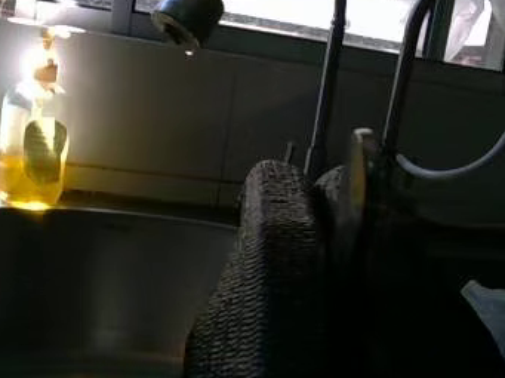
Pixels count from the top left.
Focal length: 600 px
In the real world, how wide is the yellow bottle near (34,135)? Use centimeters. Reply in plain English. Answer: The yellow bottle near (34,135) measures 7 centimeters across.
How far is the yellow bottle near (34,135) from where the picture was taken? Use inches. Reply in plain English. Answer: Looking through the camera, the yellow bottle near (34,135) is about 25 inches away.
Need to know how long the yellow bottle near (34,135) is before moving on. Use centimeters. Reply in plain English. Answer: The estimated length of the yellow bottle near (34,135) is 19 centimeters.
